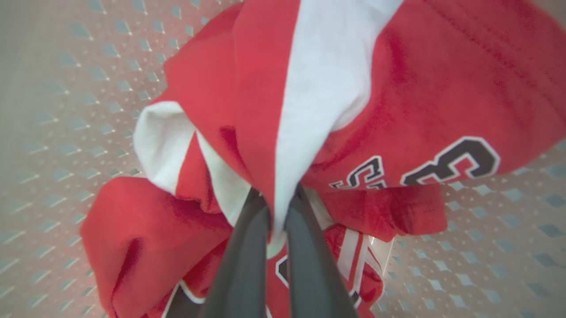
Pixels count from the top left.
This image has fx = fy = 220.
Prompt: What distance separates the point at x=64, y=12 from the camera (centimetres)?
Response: 8.1 centimetres

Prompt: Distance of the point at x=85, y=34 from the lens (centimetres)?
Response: 9.3 centimetres

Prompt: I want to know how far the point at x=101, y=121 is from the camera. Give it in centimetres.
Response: 11.7 centimetres

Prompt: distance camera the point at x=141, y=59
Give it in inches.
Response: 5.0 inches

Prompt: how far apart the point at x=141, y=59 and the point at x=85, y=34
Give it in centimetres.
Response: 3.4 centimetres

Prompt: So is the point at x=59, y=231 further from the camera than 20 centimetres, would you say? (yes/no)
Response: No

